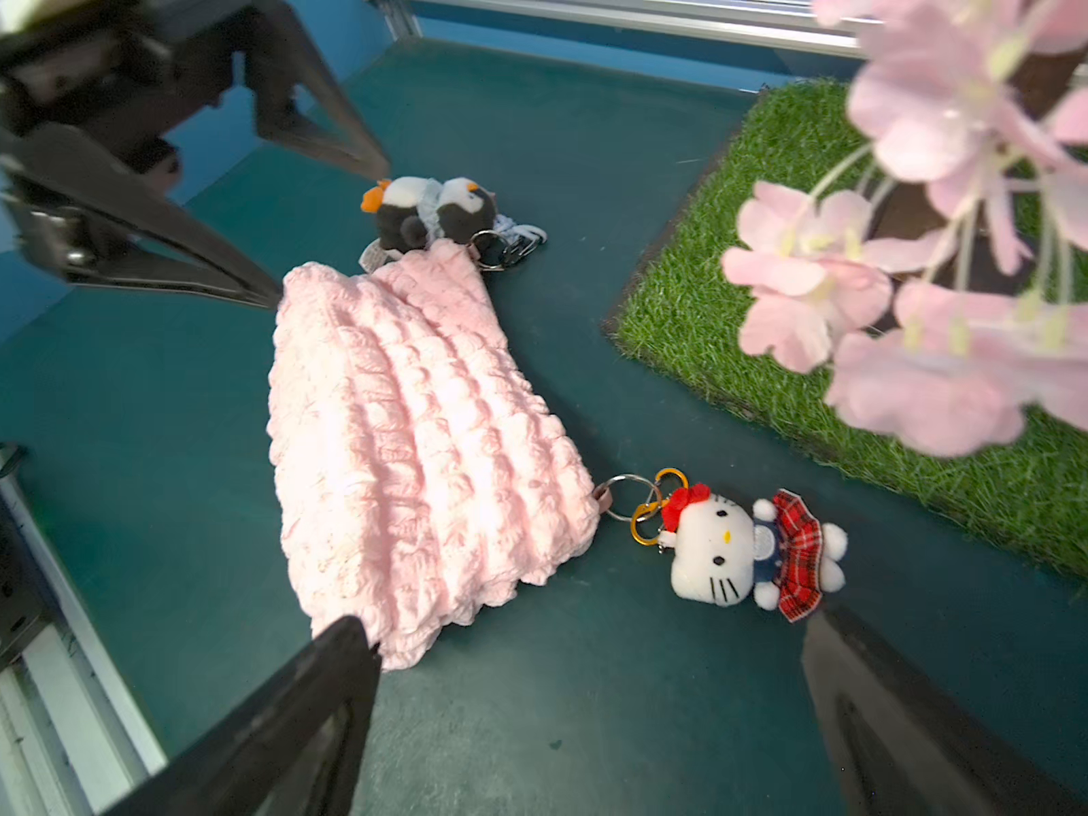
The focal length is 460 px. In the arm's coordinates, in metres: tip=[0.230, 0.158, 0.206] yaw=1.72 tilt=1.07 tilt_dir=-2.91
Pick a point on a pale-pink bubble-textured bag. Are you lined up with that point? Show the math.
Pale-pink bubble-textured bag: at (413, 459)
Spot straight below the gripper: (631, 697)
Offset right in the picture ≈ -0.126 m
Offset up in the picture ≈ 0.115 m
Picture right, in the arm's axes = (cos(yaw), sin(yaw)) = (cos(1.72), sin(1.72)) = (-0.149, 0.989)
Picture up, in the arm's axes = (-sin(yaw), cos(yaw)) = (-0.989, -0.149)
Move = offset right × picture right + offset up × picture up = -0.126 × (-0.149, 0.989) + 0.115 × (-0.989, -0.149) = (-0.095, -0.142) m
Goal = tip + move = (0.230, 0.158) + (-0.095, -0.142) = (0.135, 0.016) m
Length of the move = √((-0.095)² + (-0.142)²) = 0.171 m
Lined up (within 0.02 m)? 0.171 ≥ 0.02, so no
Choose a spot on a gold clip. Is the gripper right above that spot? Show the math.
Gold clip: at (652, 508)
Spot straight below the gripper: (631, 697)
Offset right in the picture ≈ 0.019 m
Offset up in the picture ≈ 0.099 m
Picture right, in the arm's axes = (cos(yaw), sin(yaw)) = (cos(1.72), sin(1.72)) = (-0.149, 0.989)
Picture up, in the arm's axes = (-sin(yaw), cos(yaw)) = (-0.989, -0.149)
Move = offset right × picture right + offset up × picture up = 0.019 × (-0.149, 0.989) + 0.099 × (-0.989, -0.149) = (-0.101, 0.004) m
Goal = tip + move = (0.230, 0.158) + (-0.101, 0.004) = (0.129, 0.162) m
Length of the move = √((-0.101)² + 0.004²) = 0.101 m
Lined up (within 0.02 m)? 0.101 ≥ 0.02, so no
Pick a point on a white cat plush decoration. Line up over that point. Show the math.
White cat plush decoration: at (737, 552)
Spot straight below the gripper: (631, 697)
Offset right in the picture ≈ 0.064 m
Offset up in the picture ≈ 0.065 m
Picture right, in the arm's axes = (cos(yaw), sin(yaw)) = (cos(1.72), sin(1.72)) = (-0.149, 0.989)
Picture up, in the arm's axes = (-sin(yaw), cos(yaw)) = (-0.989, -0.149)
Move = offset right × picture right + offset up × picture up = 0.064 × (-0.149, 0.989) + 0.065 × (-0.989, -0.149) = (-0.074, 0.054) m
Goal = tip + move = (0.230, 0.158) + (-0.074, 0.054) = (0.156, 0.212) m
Length of the move = √((-0.074)² + 0.054²) = 0.092 m
Lined up to begin with (within 0.02 m)? 0.092 ≥ 0.02, so no
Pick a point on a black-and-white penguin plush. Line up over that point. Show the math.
Black-and-white penguin plush: at (430, 213)
Spot straight below the gripper: (631, 697)
Offset right in the picture ≈ -0.165 m
Offset up in the picture ≈ 0.355 m
Picture right, in the arm's axes = (cos(yaw), sin(yaw)) = (cos(1.72), sin(1.72)) = (-0.149, 0.989)
Picture up, in the arm's axes = (-sin(yaw), cos(yaw)) = (-0.989, -0.149)
Move = offset right × picture right + offset up × picture up = -0.165 × (-0.149, 0.989) + 0.355 × (-0.989, -0.149) = (-0.327, -0.216) m
Goal = tip + move = (0.230, 0.158) + (-0.327, -0.216) = (-0.097, -0.058) m
Length of the move = √((-0.327)² + (-0.216)²) = 0.392 m
Lined up to begin with (within 0.02 m)? 0.392 ≥ 0.02, so no
